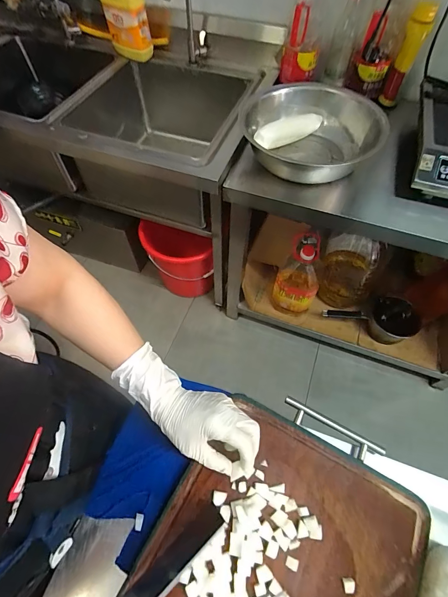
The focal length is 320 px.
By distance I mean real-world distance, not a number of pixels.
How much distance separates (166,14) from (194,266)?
858mm

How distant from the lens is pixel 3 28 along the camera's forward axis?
4.009ft

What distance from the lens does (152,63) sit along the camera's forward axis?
3.761 ft

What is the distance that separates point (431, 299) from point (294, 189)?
0.74 meters

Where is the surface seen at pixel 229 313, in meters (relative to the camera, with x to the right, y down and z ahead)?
(0.025, 0.065, 1.438)

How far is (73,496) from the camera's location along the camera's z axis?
35.7 centimetres

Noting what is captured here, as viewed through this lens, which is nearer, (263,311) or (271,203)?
(271,203)

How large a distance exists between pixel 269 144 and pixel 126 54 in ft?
2.22

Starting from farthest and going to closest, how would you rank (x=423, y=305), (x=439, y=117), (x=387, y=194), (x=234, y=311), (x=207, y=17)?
(x=234, y=311), (x=423, y=305), (x=207, y=17), (x=439, y=117), (x=387, y=194)

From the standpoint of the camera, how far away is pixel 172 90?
1.23 meters

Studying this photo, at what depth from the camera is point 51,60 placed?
4.279 ft

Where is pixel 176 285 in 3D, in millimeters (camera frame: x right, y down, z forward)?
(-221, -62, 1470)

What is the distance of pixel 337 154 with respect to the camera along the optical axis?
86.5 cm

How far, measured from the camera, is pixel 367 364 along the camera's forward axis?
133.1 cm

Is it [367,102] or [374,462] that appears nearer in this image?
[374,462]

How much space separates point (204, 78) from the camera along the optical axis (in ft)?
3.68

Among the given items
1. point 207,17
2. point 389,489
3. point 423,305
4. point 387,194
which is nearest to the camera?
point 389,489

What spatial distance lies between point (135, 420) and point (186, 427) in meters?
0.14

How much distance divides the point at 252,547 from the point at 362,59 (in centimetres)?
117.8

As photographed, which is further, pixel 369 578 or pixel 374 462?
pixel 374 462

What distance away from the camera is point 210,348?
4.925ft

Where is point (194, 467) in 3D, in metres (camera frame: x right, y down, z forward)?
(-0.039, 0.226, 0.433)

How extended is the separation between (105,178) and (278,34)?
2.360 feet
